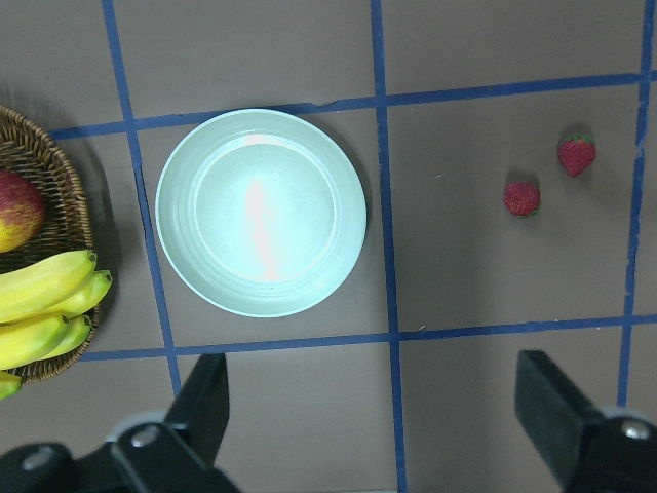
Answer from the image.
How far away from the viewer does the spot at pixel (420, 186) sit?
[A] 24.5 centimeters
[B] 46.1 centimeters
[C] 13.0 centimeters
B
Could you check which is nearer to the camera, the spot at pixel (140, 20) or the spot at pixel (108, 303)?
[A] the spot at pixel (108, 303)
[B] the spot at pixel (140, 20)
B
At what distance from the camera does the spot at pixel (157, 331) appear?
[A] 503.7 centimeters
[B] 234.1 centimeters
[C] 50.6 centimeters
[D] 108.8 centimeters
C
